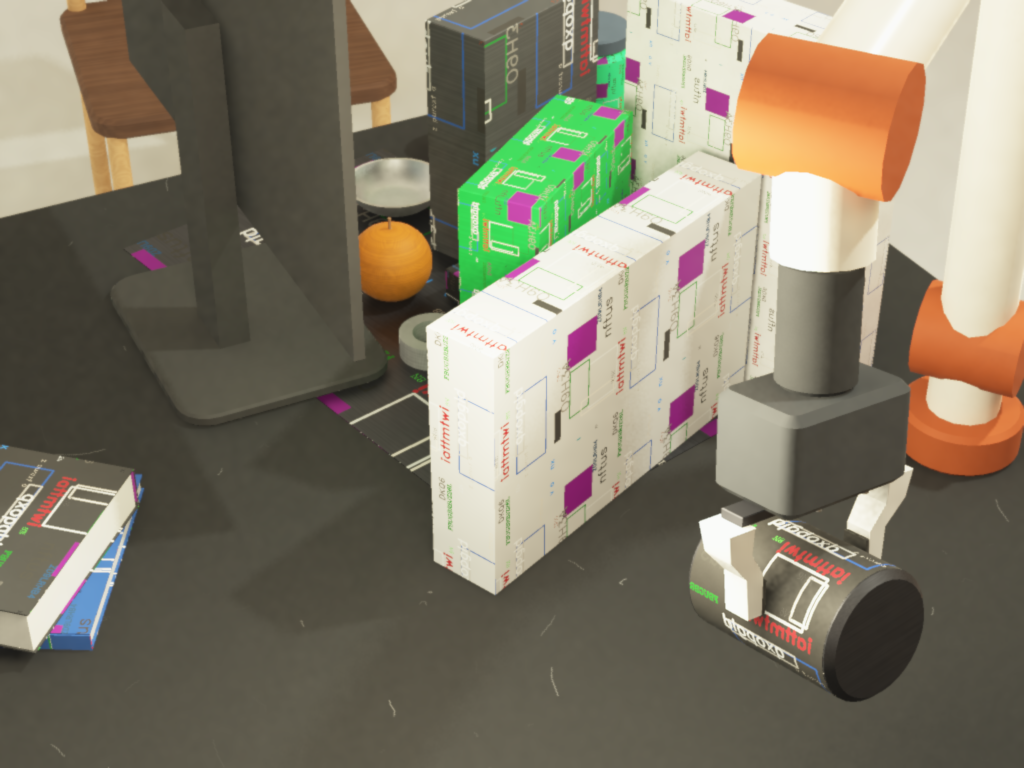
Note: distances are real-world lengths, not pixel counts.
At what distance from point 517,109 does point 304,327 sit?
24.8 cm

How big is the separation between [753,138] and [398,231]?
650mm

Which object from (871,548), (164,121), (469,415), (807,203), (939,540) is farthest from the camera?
(164,121)

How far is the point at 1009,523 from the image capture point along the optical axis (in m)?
1.300

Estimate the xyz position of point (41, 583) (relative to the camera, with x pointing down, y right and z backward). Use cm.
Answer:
(12.6, -29.8, -118.0)

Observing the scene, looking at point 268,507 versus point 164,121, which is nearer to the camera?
point 268,507

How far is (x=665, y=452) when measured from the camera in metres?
1.357

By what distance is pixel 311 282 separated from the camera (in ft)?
4.180

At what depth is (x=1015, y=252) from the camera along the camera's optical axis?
124.4 cm

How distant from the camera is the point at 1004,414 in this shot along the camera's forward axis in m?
1.345

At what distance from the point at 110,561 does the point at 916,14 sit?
2.128 feet

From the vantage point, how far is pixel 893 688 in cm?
116.8

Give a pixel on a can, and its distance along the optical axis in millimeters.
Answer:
(820, 608), 944 millimeters

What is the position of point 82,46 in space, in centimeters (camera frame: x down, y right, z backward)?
(-50.0, -63.6, -275.9)

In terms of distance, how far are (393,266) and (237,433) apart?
0.656ft

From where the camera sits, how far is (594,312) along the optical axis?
3.939 feet

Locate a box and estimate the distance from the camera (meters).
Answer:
[587,367], 1.220 meters

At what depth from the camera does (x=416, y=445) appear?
4.500ft

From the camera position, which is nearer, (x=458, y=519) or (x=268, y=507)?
(x=458, y=519)
